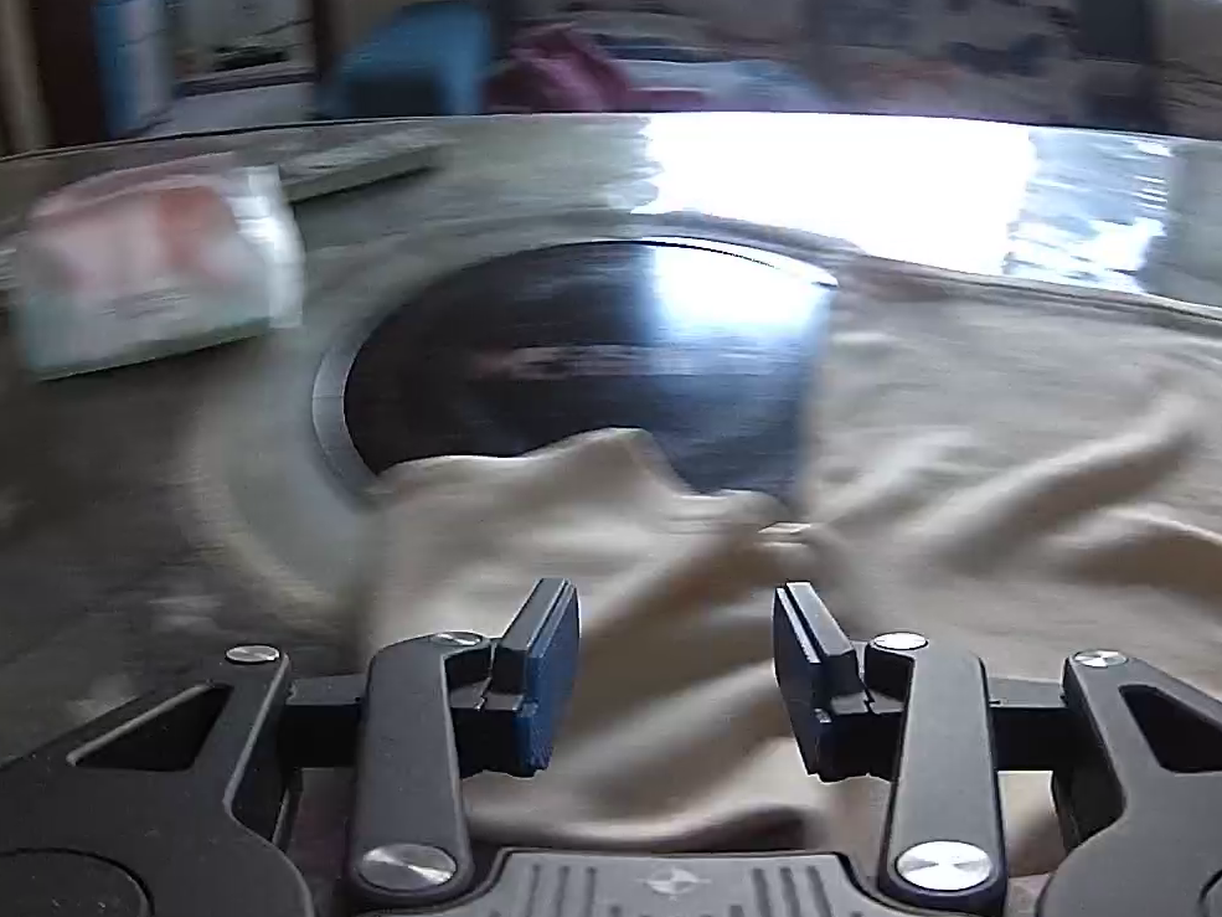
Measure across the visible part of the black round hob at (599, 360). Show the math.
True size ≈ 19.1 cm
Opposite edges: (355, 345), (815, 374)
Apparent size = sqrt((815 - 355)^2 + (374 - 345)^2) = 461 px
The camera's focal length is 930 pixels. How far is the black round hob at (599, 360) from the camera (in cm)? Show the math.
Distance from the camera = focal length * true size / apparent size = 930 * 19.1 / 461 = 38.5 cm
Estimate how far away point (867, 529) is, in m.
0.273
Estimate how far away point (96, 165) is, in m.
0.585
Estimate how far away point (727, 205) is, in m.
0.505
